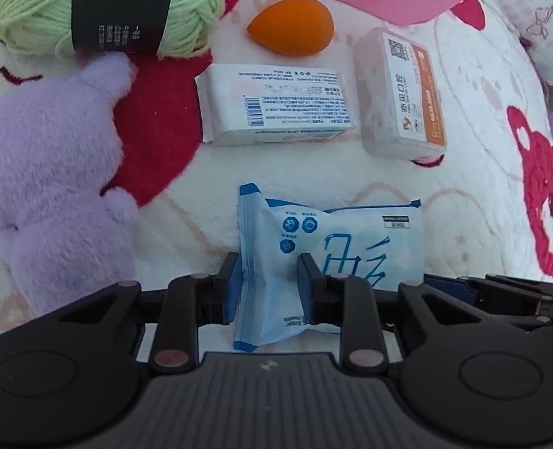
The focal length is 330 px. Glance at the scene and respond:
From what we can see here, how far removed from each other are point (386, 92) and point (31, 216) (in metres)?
0.205

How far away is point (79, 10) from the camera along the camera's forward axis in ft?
0.310

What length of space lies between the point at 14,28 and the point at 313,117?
157mm

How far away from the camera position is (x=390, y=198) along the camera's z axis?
8.42 inches

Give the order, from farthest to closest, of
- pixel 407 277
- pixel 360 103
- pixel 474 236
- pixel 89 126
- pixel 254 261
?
1. pixel 474 236
2. pixel 360 103
3. pixel 407 277
4. pixel 254 261
5. pixel 89 126

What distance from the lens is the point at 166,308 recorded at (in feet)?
0.270

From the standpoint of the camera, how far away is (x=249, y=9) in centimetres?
18.4

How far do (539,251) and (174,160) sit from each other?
1.338ft

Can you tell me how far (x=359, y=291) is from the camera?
0.095 metres

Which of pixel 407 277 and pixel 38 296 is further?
pixel 407 277

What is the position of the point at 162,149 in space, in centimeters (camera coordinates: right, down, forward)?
(-5.7, -3.7, 15.5)

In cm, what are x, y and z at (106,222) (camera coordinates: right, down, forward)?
(-6.5, 0.1, 11.6)

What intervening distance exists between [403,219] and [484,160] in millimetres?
169

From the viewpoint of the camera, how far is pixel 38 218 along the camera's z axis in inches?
3.91

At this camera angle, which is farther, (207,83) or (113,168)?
(207,83)

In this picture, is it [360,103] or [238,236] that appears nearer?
[238,236]

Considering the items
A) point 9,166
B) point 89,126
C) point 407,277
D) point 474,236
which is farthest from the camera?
point 474,236

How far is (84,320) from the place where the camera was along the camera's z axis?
0.078 metres

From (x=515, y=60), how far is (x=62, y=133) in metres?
0.550

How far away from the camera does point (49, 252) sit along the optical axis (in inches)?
3.94

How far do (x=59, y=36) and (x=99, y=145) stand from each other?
0.175 feet

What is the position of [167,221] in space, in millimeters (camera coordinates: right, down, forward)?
(-51, -1, 152)

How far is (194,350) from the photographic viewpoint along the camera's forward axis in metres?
0.068
